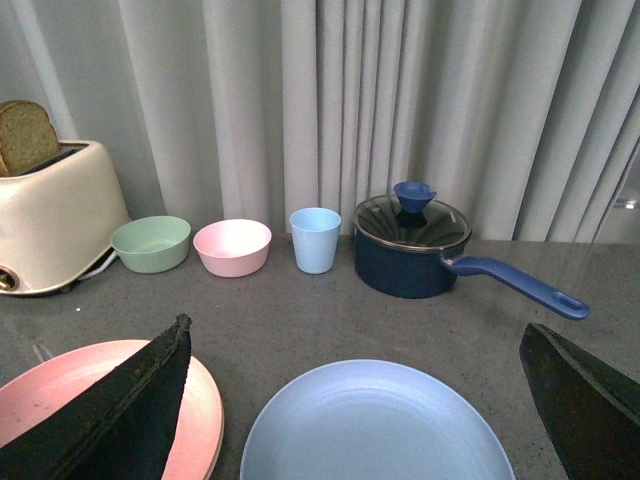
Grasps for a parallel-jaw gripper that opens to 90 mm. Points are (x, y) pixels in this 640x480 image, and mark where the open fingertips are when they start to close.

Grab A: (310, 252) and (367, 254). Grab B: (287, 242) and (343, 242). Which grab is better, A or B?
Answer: B

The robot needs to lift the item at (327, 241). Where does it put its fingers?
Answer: [[286, 242], [342, 247]]

